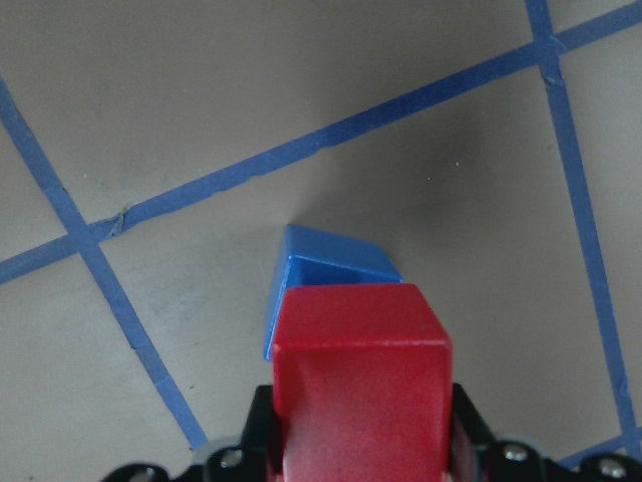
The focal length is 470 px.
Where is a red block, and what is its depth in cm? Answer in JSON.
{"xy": [362, 351], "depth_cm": 12.8}
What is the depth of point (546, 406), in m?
0.274
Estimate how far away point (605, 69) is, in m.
0.223
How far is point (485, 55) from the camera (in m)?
0.216
